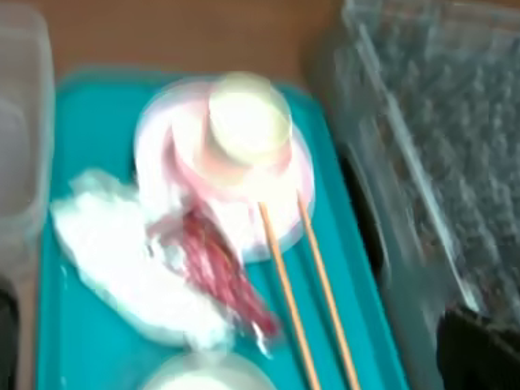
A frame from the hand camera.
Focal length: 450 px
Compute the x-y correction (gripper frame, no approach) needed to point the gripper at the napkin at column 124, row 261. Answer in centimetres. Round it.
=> Go 8 cm to the left and 15 cm down.
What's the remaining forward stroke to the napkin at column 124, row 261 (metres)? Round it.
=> 0.21 m from the fingertips.
